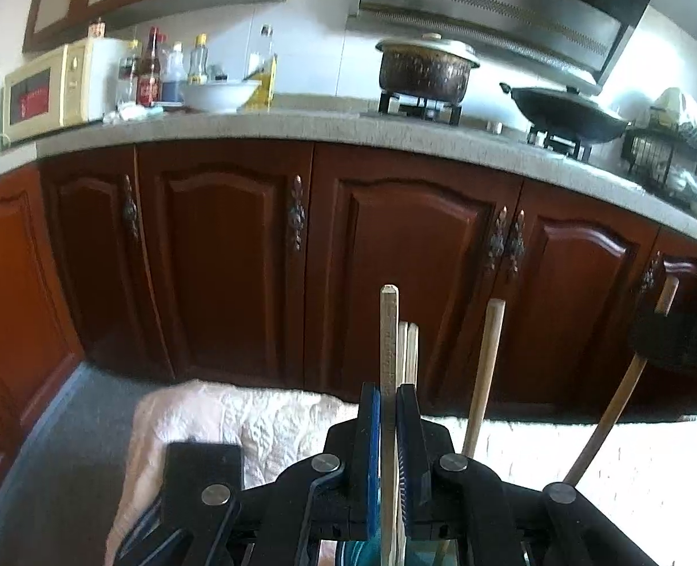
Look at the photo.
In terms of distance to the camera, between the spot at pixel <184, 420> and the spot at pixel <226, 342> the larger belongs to the spot at pixel <226, 342>.
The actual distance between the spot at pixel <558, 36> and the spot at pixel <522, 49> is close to 13.9 cm.
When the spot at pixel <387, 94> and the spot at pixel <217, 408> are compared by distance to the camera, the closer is the spot at pixel <217, 408>.
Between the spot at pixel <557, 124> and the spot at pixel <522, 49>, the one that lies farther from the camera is the spot at pixel <522, 49>.
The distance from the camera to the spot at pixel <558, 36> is 77.9 cm.
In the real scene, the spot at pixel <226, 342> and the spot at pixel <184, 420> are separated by 58.3 cm, point to point.
